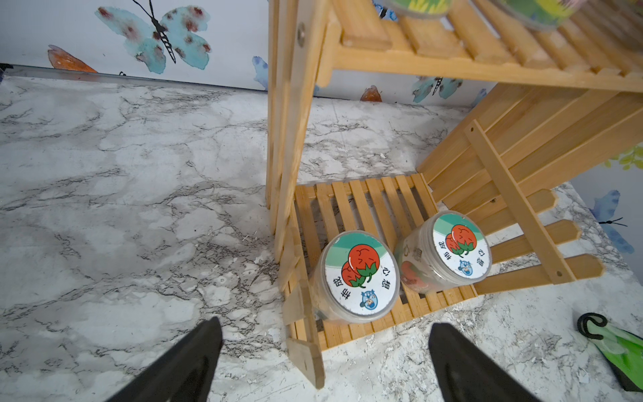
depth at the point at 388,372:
286 millimetres.
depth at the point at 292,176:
138 millimetres.
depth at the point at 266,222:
329 millimetres.
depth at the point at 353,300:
205 millimetres.
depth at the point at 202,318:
262 millimetres.
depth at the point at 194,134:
363 millimetres.
